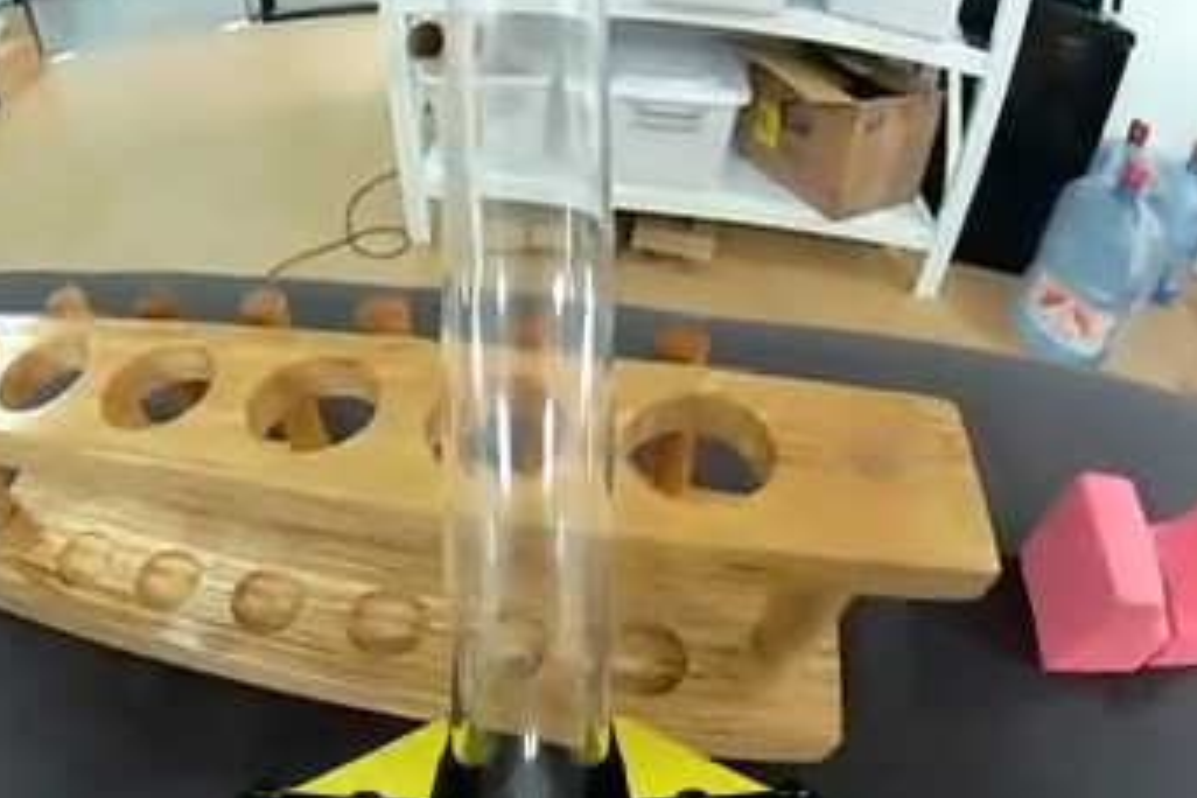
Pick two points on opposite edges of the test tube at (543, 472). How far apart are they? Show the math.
Actual size ≈ 2.0 cm
Opposite edges: (446, 472), (610, 472)
Size in pixels = 610 − 446 = 164 px
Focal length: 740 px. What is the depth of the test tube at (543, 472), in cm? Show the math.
Depth = focal length × actual size / size in pixels = 740 × 2.0 / 164 = 9.0 cm
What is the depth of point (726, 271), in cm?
150.5
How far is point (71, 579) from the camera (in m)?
0.17
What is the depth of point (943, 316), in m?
1.44
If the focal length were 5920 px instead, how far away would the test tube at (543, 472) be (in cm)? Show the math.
Depth = focal length × actual size / size in pixels = 5920 × 2.0 / 164 = 72.2 cm
